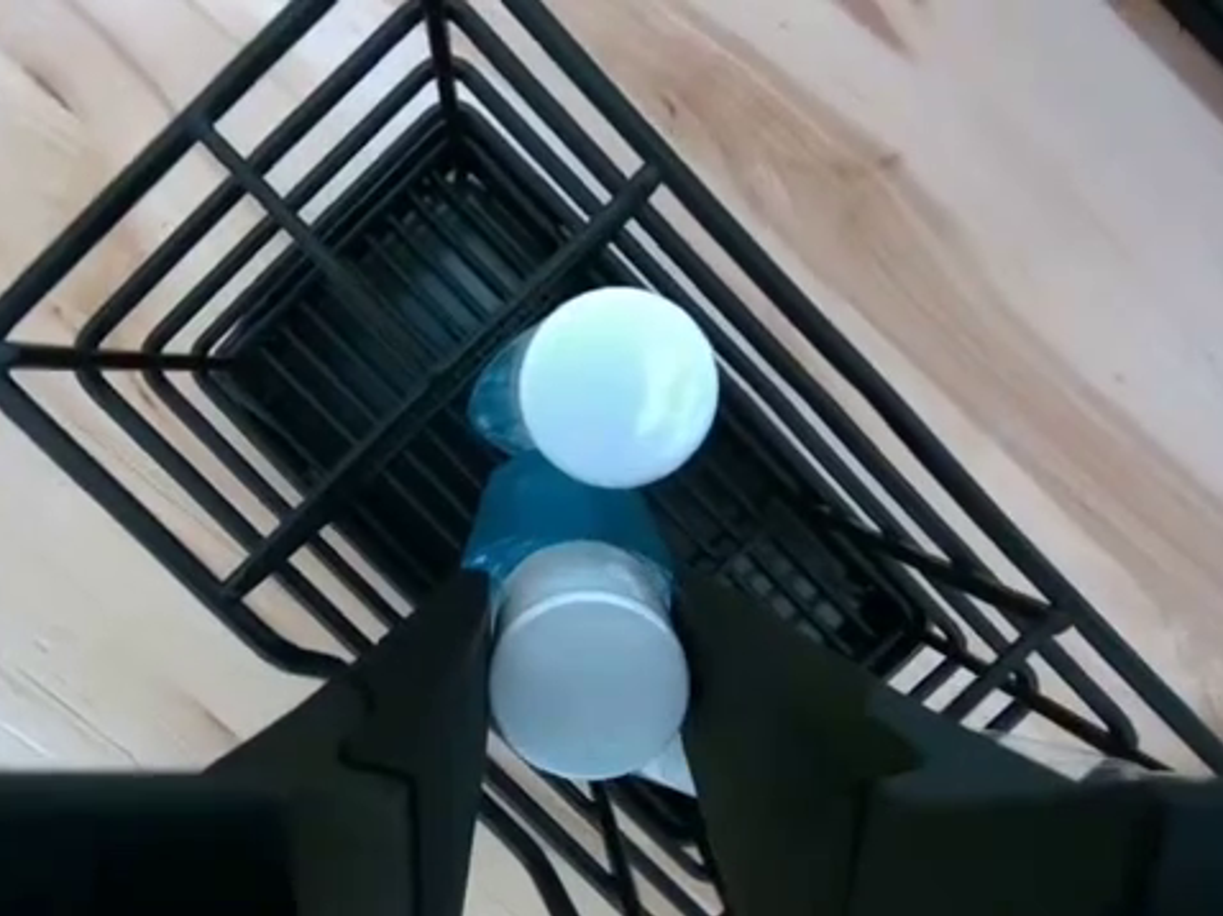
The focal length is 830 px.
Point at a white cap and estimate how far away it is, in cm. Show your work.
Position in the image: (617, 369)
Opposite edges: (619, 287), (619, 487)
Size in pixels = 487 − 287 = 200 px
Physical size ≈ 2.2 cm
Distance from the camera = focal length × physical size / size in pixels = 830 × 2.2 / 200 = 9.1 cm
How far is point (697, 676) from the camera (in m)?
0.090
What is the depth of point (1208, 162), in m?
0.189
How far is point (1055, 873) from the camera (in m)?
0.041
